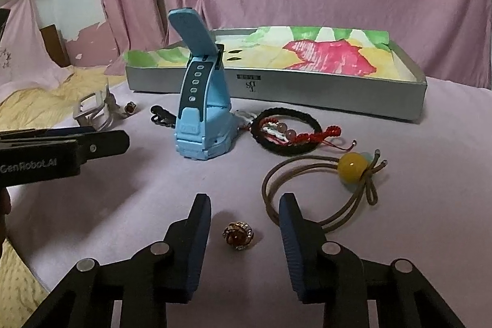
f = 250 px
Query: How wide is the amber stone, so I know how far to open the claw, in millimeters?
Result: About 14 millimeters.
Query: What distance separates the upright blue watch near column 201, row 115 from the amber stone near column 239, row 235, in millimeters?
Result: About 81 millimeters.
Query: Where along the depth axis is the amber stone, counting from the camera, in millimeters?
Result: About 112 millimeters.
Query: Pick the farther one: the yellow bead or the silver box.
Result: The silver box.
